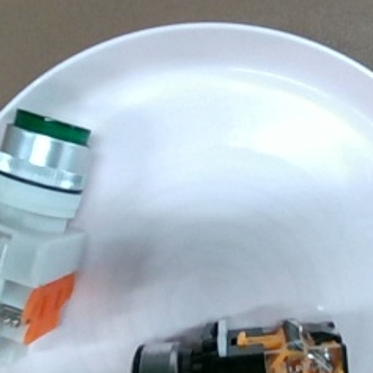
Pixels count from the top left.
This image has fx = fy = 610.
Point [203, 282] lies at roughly 8.2 inches from the camera.
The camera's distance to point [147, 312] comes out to 8.4 inches.
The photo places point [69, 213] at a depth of 7.8 inches.
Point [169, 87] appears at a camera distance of 8.0 inches.
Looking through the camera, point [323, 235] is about 7.9 inches away.
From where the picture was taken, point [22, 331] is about 7.4 inches away.
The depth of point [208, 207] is 8.1 inches.
